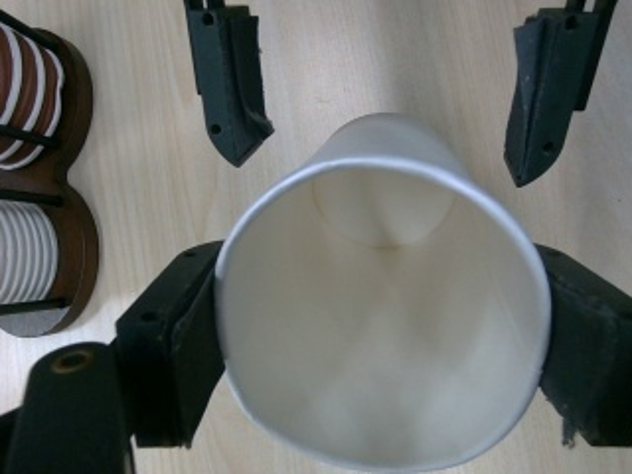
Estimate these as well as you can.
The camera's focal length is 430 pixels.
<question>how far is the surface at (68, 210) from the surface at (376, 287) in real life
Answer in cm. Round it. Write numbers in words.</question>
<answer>twenty-three centimetres</answer>
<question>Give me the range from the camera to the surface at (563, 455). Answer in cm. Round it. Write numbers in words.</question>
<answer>seventeen centimetres</answer>
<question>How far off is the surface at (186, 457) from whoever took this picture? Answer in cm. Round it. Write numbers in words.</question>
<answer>twenty-five centimetres</answer>
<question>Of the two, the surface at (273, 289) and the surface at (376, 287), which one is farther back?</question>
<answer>the surface at (376, 287)</answer>
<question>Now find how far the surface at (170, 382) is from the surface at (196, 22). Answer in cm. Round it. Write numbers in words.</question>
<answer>nine centimetres</answer>
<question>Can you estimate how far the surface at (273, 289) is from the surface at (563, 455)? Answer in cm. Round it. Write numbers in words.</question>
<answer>sixteen centimetres</answer>
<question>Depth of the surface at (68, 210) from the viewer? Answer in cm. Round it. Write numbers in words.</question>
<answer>twenty-eight centimetres</answer>
